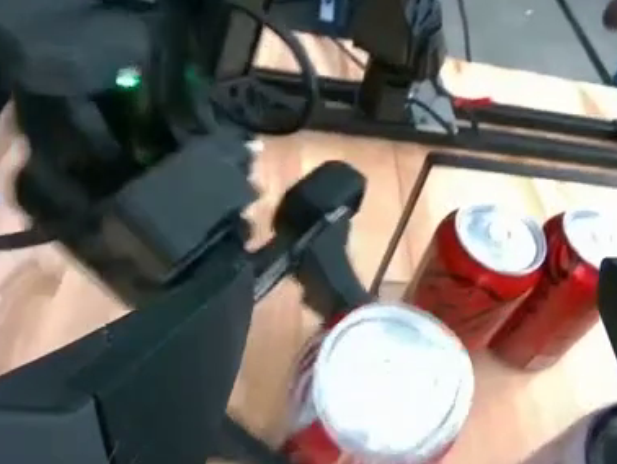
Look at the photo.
nearer jaws the red can located at 591,237 vs the silver lid located at 500,234: The silver lid.
